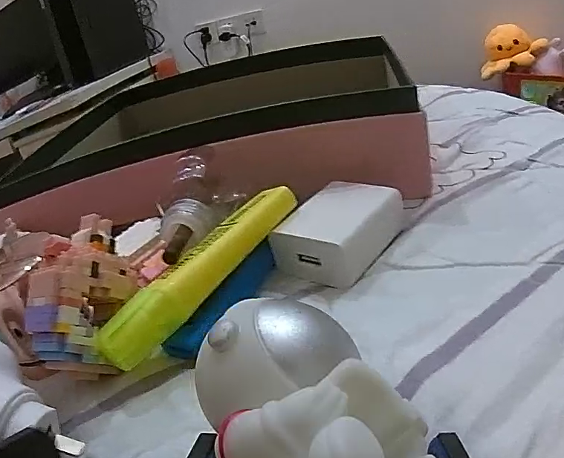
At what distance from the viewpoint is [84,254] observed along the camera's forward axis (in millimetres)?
162

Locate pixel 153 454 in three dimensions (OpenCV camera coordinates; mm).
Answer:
(-42, 69, 128)

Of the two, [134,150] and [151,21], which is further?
[151,21]

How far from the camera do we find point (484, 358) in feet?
0.426

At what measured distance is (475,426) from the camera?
109 millimetres

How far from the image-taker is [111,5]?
1330mm

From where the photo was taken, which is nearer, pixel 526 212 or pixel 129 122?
pixel 526 212

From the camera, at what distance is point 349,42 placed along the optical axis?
413 mm

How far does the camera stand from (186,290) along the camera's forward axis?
0.163m

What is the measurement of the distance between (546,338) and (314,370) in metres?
0.087

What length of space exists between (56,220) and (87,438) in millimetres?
167

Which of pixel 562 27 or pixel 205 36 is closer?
pixel 562 27

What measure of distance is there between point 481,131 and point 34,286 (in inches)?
11.22

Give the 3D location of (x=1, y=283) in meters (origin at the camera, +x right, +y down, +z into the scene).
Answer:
(-0.116, 0.016, 0.163)

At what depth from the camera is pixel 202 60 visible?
155.2cm

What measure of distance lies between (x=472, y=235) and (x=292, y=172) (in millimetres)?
95

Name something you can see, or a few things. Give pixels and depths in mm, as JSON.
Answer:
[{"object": "black monitor", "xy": [17, 41], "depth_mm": 1524}, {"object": "orange plush octopus", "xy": [511, 48], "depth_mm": 1071}]

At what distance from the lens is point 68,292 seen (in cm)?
15.2
